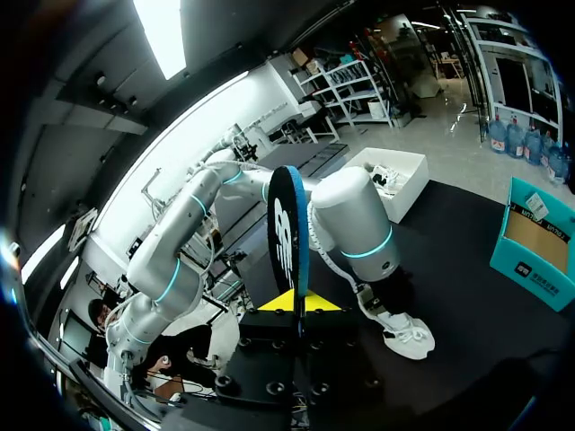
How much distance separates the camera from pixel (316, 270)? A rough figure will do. 0.8 m
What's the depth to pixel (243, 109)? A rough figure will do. 4.0 m
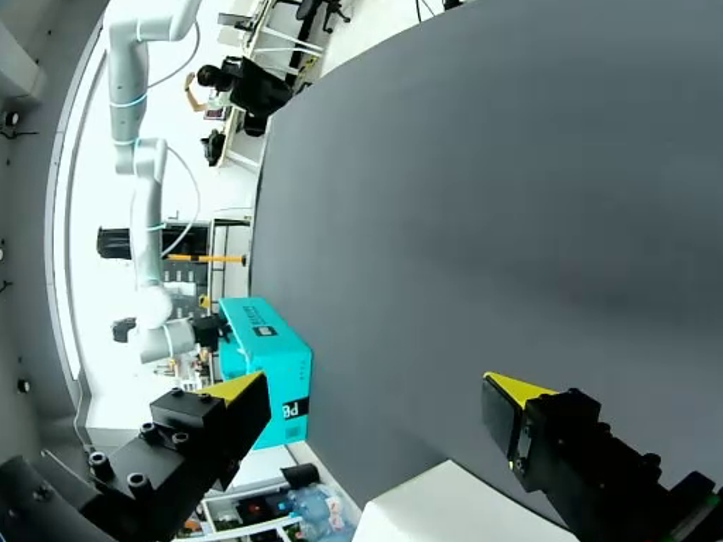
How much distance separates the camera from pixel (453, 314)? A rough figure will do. 0.4 m
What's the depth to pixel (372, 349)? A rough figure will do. 0.5 m
